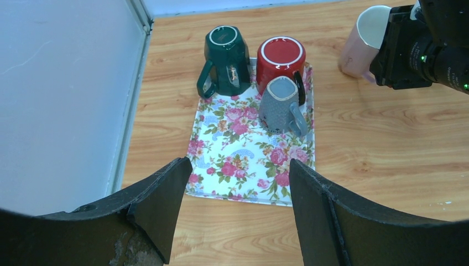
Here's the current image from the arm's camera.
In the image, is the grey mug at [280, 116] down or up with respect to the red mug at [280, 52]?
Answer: down
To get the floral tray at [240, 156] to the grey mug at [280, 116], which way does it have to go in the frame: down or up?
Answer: up
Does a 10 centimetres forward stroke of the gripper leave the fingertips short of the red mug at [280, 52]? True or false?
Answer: true
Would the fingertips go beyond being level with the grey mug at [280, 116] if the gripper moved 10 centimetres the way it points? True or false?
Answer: false
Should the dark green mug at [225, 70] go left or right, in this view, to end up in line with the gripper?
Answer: right
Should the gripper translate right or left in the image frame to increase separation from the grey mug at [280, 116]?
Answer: left
